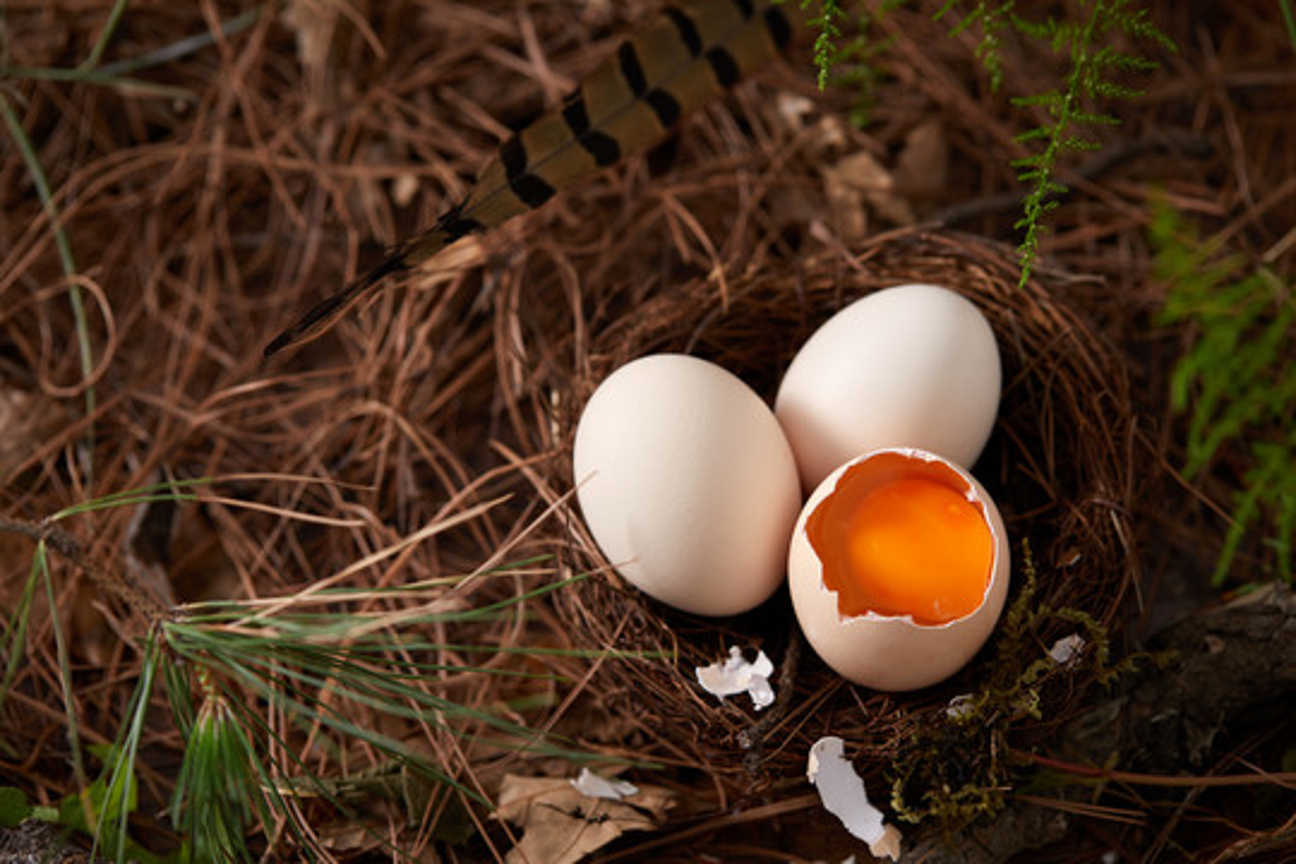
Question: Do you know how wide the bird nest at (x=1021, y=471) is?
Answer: roughly 124 mm

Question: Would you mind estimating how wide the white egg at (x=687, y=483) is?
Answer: roughly 41 mm

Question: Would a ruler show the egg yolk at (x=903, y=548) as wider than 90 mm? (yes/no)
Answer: no

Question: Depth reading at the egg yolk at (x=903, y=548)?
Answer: roughly 333 mm

